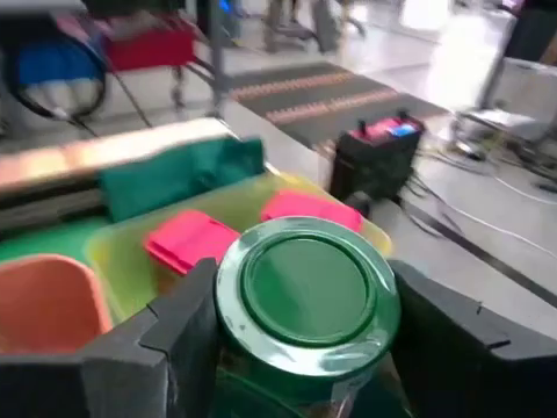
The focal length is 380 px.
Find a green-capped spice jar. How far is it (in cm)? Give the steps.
Location: (309, 303)
Edges: (223, 261), (384, 355)
Size in the image = sqrt((384 - 223)^2 + (355 - 261)^2) = 186 px
Actual size: about 4.3 cm
Distance from the camera = focal length * actual size / size in the image = 380 * 4.3 / 186 = 8.8 cm
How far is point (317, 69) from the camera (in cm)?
356.0
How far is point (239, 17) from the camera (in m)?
4.073
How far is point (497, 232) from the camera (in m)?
1.781
